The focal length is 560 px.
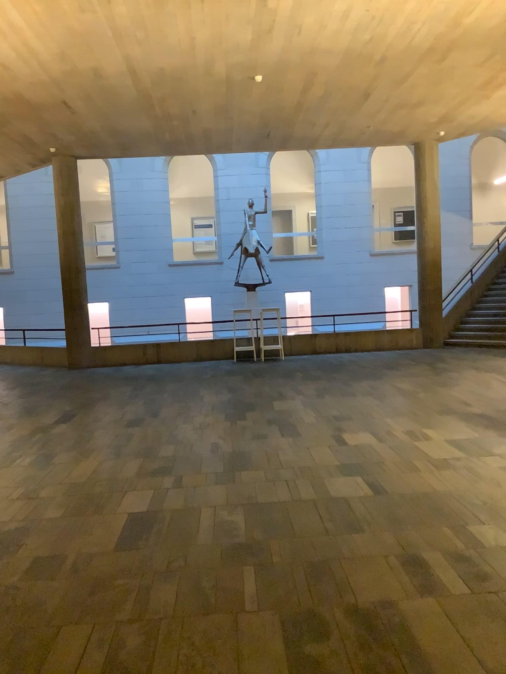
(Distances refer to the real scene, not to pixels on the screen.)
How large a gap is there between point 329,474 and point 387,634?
212 cm

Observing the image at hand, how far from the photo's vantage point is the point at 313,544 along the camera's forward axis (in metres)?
3.33

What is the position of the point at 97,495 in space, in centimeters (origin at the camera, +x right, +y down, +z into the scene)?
(-119, 127, 431)

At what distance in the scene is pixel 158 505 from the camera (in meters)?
4.05

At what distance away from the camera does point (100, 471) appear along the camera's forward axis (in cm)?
488

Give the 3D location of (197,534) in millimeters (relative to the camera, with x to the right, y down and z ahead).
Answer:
(-344, 1299, 3547)

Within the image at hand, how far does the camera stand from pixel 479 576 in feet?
9.55

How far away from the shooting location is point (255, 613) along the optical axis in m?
2.67

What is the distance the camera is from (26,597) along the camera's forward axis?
288 cm

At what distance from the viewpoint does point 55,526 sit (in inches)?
148

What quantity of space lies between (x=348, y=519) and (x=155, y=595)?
1.40 meters

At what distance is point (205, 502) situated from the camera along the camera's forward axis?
4070 millimetres

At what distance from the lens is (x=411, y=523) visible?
357 centimetres

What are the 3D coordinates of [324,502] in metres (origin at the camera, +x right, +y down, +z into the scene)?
(0.51, 1.23, 3.97)
